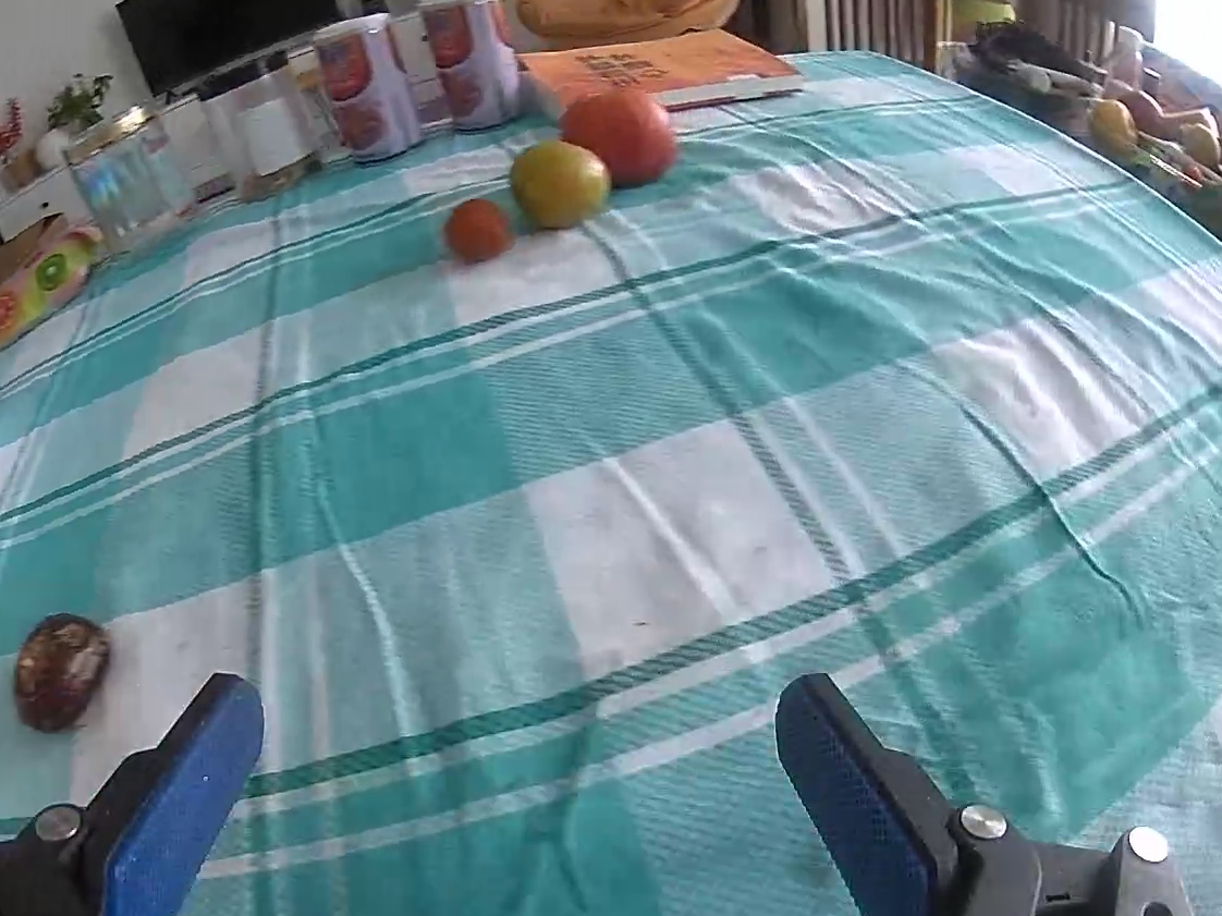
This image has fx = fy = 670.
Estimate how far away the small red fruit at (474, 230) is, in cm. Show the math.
Real span ~ 3.3 cm
Opposite edges: (444, 240), (508, 221)
Span in the image = sqrt((508 - 444)**2 + (240 - 221)**2) = 67 px
Distance from the camera = focal length * real span / span in the image = 670 * 3.3 / 67 = 33.0 cm
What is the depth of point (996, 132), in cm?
35.9
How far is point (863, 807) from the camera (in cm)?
7.7
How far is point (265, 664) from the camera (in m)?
0.193
